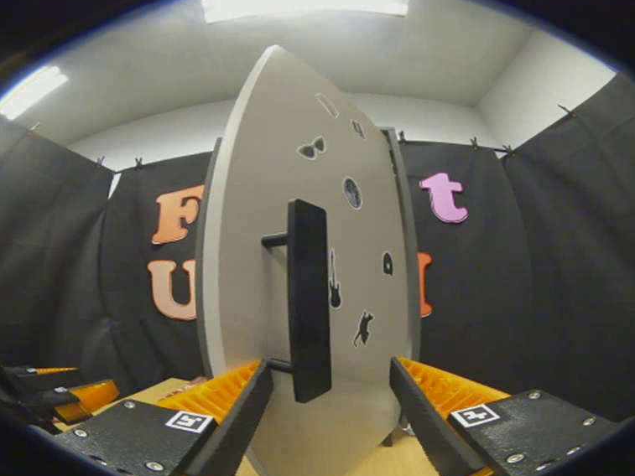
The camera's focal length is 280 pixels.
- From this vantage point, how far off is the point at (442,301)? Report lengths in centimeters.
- roughly 105.5 cm
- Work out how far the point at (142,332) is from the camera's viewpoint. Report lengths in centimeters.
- roughly 89.9 cm
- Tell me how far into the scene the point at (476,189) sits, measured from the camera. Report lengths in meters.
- roughly 1.284 m
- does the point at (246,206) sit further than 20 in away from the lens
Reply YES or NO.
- NO
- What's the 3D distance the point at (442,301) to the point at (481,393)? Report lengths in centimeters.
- roughly 111.6 cm
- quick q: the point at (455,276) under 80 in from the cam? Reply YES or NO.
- YES
